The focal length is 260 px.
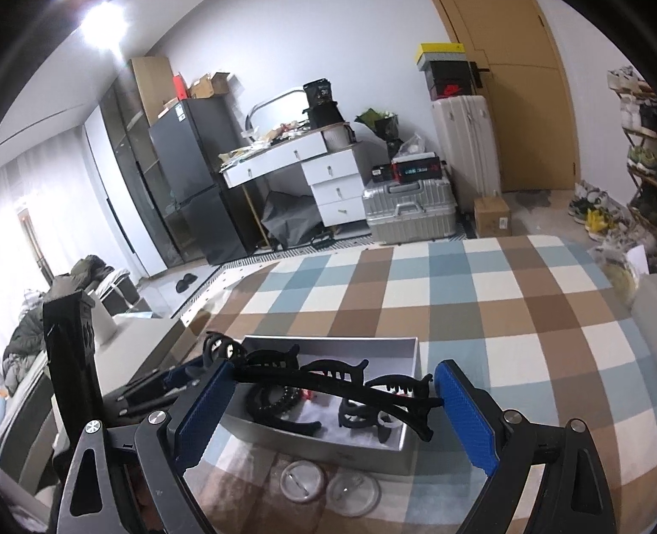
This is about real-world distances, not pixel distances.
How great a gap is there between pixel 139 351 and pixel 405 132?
1890 mm

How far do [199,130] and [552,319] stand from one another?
7.059 feet

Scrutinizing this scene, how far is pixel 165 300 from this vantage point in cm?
200.6

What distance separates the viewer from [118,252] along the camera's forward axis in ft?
8.114

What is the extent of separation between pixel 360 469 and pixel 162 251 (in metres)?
2.977

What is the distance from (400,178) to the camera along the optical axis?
1.221 m

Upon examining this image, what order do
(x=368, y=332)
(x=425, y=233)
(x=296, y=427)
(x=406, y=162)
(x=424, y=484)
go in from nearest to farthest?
(x=424, y=484) → (x=296, y=427) → (x=368, y=332) → (x=406, y=162) → (x=425, y=233)

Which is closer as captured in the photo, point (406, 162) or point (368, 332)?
point (368, 332)

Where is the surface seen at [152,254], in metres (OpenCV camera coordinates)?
(-2.022, -0.189, 2.507)

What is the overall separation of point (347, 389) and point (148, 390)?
187 millimetres

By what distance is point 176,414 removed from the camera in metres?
0.065

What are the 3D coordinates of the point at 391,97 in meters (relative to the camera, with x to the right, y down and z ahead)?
(0.424, -1.199, 1.511)

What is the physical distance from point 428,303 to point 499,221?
1.062 metres

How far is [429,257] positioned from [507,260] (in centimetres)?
13.1

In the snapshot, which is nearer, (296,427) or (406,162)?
(296,427)

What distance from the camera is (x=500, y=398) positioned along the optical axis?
17.2 cm

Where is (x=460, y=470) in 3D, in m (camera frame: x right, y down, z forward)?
(0.100, 0.153, 0.134)

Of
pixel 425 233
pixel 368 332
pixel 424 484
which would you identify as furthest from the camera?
pixel 425 233

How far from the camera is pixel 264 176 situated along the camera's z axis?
215.2 centimetres

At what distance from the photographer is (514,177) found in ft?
5.032

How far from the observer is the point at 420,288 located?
348 mm

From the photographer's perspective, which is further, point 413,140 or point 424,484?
point 413,140

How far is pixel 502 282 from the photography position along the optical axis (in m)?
0.297
